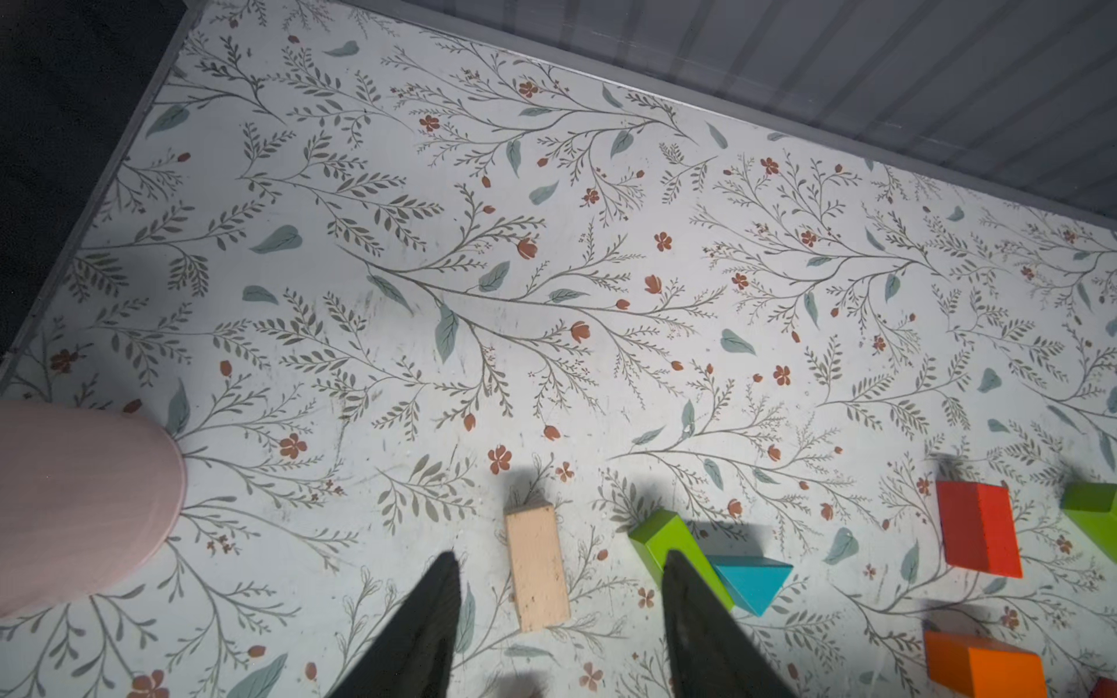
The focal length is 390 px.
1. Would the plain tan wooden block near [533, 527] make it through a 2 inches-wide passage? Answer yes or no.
yes
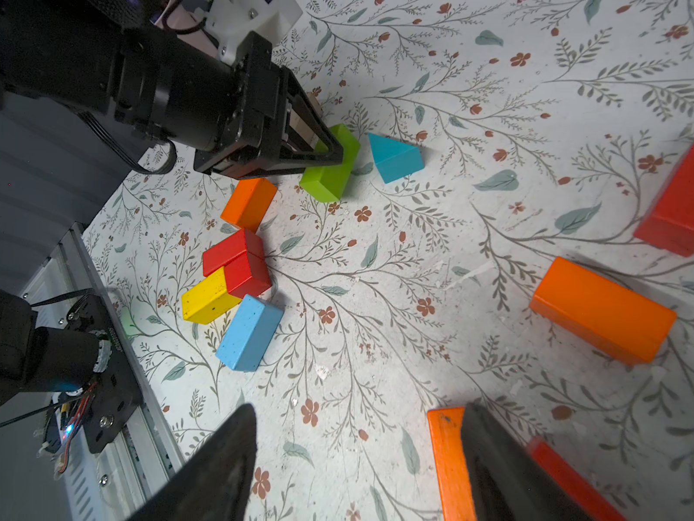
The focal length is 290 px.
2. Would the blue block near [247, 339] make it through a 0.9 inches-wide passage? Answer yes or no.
no
